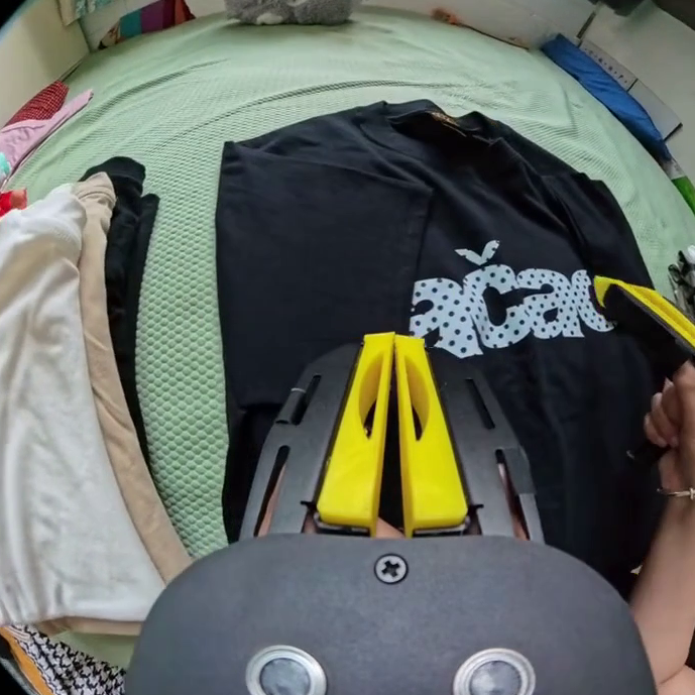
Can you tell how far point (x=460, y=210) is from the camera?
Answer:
Approx. 10.7 in.
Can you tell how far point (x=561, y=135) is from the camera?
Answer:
Approx. 14.4 in.
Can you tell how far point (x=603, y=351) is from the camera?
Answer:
Approx. 9.1 in.
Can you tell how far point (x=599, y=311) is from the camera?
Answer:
Approx. 9.5 in.
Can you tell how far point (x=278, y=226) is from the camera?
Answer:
Approx. 9.8 in.
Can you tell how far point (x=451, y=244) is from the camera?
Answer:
Approx. 10.3 in.
